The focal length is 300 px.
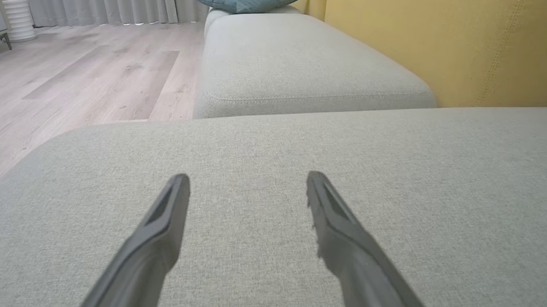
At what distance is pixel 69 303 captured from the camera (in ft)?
0.650

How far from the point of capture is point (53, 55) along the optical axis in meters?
2.159

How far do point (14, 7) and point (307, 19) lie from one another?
2.767m

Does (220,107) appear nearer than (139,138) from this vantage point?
No

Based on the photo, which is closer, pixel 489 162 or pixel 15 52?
pixel 489 162

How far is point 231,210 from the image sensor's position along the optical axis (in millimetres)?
279

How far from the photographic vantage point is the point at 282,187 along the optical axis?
0.309m

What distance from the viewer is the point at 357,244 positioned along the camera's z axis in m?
0.075

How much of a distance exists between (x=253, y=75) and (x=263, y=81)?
0.033 m

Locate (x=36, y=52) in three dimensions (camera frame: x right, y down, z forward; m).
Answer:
(-1.943, -0.841, 2.244)

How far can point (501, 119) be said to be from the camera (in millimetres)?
472

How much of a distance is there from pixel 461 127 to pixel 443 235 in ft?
0.773

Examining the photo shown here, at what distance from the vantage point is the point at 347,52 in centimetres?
85.0

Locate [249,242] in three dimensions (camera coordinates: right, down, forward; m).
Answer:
(-0.020, 0.075, 0.249)

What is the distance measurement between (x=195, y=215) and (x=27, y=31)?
3.435 meters

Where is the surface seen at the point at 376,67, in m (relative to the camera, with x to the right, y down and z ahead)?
(0.252, -0.211, 0.756)

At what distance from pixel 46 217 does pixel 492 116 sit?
2.023ft

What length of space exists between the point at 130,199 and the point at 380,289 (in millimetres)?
281

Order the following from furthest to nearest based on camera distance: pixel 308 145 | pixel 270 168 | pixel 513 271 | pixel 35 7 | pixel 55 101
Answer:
pixel 35 7 > pixel 55 101 > pixel 308 145 > pixel 270 168 > pixel 513 271

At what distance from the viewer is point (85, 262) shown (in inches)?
8.91

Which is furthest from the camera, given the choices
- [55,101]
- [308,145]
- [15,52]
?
[15,52]

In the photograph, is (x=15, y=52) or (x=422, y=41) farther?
(x=15, y=52)

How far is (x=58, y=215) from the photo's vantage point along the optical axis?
271mm
